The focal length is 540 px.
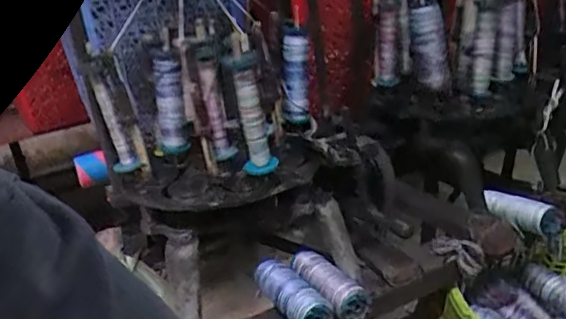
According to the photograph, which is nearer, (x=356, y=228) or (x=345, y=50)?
(x=356, y=228)

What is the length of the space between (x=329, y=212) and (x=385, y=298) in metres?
0.173

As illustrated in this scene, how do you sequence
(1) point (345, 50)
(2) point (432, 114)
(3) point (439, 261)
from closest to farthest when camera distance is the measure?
(3) point (439, 261), (2) point (432, 114), (1) point (345, 50)

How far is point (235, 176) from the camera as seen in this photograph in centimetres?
74.0

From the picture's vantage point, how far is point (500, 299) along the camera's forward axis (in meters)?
0.983

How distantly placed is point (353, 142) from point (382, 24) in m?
0.245

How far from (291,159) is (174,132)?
175 mm

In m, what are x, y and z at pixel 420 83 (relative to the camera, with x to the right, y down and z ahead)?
(0.248, -0.136, 0.969)

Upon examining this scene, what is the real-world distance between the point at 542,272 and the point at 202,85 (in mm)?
703

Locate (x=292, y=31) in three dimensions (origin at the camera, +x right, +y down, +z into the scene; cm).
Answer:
(1.4, -18.7, 78.3)

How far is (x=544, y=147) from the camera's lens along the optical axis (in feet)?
3.334

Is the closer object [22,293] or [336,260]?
[22,293]

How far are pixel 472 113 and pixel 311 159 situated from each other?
1.275 ft

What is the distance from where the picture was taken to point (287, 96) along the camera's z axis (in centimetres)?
82.8

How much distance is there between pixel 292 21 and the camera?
0.800 meters

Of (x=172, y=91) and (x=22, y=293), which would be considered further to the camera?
(x=172, y=91)

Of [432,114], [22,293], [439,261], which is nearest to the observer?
[22,293]

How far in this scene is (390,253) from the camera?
2.887 feet

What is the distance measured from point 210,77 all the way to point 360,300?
0.357m

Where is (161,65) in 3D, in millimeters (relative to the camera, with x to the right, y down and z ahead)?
(-166, -129, 738)

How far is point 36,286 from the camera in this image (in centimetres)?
16.7

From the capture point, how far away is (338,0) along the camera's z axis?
95.4cm

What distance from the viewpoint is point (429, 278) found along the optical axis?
31.19 inches
